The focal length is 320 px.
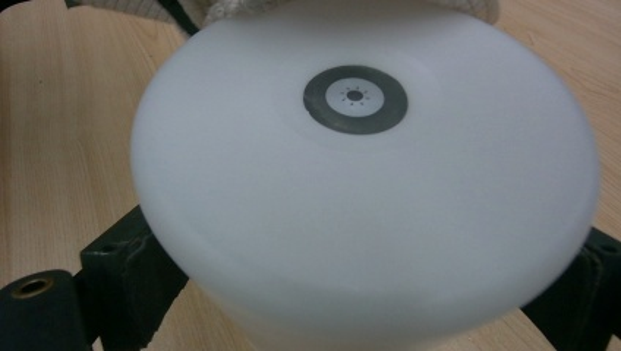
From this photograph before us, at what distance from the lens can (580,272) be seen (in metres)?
0.07

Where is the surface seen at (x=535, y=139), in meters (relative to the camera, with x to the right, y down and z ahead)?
(0.049, -0.008, 0.068)

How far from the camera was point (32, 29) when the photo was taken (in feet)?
1.01

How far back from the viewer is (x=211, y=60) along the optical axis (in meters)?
0.08

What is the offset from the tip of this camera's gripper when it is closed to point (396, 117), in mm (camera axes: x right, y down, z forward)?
(11, -21, -41)

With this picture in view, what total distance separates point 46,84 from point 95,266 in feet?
0.89

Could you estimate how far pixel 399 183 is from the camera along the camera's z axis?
0.06m

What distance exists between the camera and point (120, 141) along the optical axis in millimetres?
219

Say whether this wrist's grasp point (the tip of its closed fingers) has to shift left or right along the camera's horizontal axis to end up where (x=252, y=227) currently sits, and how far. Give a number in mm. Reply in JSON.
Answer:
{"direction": "left", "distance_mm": 19}

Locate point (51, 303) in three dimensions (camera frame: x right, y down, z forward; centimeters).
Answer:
(-5.0, 2.5, 6.1)

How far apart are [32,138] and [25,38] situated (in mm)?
147

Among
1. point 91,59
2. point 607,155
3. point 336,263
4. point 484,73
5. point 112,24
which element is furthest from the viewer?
point 112,24

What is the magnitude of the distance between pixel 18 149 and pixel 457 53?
27.3 centimetres

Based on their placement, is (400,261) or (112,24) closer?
(400,261)

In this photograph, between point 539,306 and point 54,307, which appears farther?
point 539,306

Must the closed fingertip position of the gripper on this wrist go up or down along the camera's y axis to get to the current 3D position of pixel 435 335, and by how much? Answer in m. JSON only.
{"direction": "down", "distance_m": 0.018}

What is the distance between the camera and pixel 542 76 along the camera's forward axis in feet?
0.26

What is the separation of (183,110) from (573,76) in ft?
0.98

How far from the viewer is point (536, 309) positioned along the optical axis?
0.275ft

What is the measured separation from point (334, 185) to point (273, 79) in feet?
0.11

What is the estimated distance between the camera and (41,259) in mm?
170

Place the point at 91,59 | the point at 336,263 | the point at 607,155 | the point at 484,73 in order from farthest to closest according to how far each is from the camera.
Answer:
the point at 91,59, the point at 607,155, the point at 484,73, the point at 336,263

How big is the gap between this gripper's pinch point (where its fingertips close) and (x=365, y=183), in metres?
0.05

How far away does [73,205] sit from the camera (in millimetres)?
189

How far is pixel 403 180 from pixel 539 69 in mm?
51

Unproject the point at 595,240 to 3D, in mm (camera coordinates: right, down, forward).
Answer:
(65, 15, 72)
